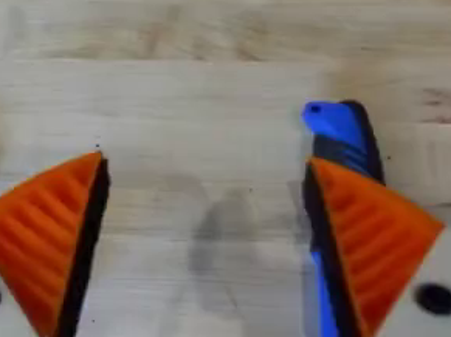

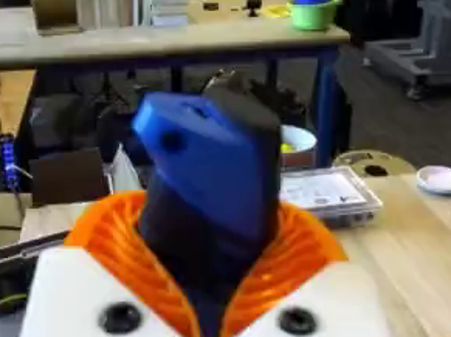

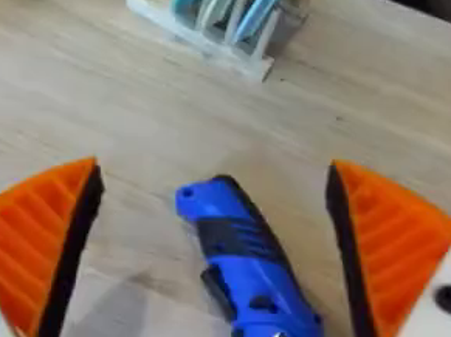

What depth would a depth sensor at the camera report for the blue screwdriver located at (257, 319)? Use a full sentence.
The blue screwdriver located at (257, 319) sits 33.1 centimetres from the camera.
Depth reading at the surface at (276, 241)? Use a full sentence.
Along the camera's viewing axis, the surface at (276, 241) is 36.3 centimetres out.
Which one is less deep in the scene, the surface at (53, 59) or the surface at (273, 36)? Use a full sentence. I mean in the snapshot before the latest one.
Depth-wise, of the surface at (53, 59) and the surface at (273, 36), the nearer is the surface at (53, 59).
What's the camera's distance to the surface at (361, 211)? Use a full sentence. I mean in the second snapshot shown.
The distance from the camera to the surface at (361, 211) is 85.6 centimetres.
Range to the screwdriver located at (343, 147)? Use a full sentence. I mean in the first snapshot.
The screwdriver located at (343, 147) has a depth from the camera of 38.6 centimetres.
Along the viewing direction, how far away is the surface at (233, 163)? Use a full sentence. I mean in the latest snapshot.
The picture puts the surface at (233, 163) at a depth of 41.5 centimetres.
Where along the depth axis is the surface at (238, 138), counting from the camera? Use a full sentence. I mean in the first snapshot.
The distance from the camera to the surface at (238, 138) is 42.8 centimetres.
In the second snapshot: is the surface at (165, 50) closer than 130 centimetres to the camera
no
